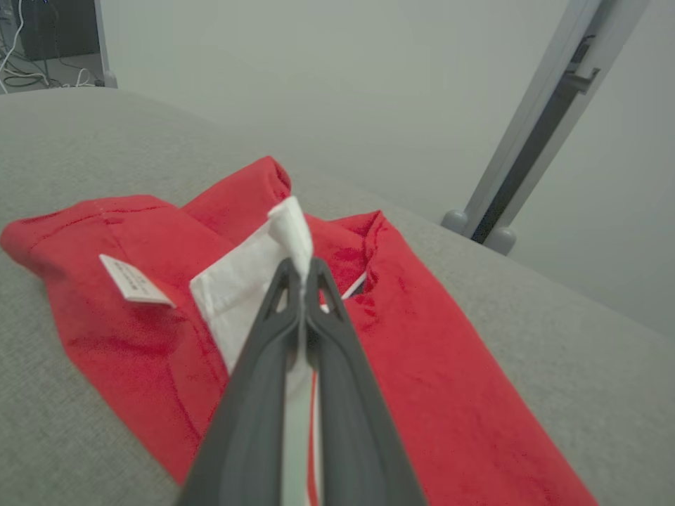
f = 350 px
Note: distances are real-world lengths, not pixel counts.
straight-line distance the spot at pixel (625, 157) to the spot at pixel (60, 120):
72.2 cm.
straight-line distance the spot at pixel (372, 313) to the spot at pixel (446, 461):
6.9 cm.
straight-line distance the spot at pixel (570, 344) to the spot at pixel (627, 320):
9.6 cm.
the spot at pixel (446, 461) distance from lens:
14.0 cm.
